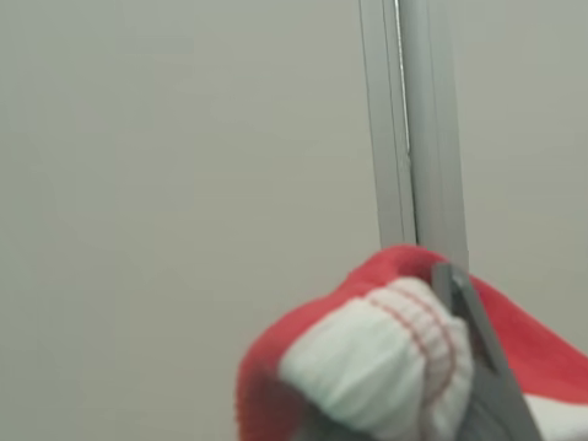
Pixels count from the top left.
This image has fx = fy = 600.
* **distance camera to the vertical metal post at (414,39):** 43.9 centimetres.
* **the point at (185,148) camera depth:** 40.1 centimetres.
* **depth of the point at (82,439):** 37.9 centimetres.
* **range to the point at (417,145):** 43.7 centimetres.
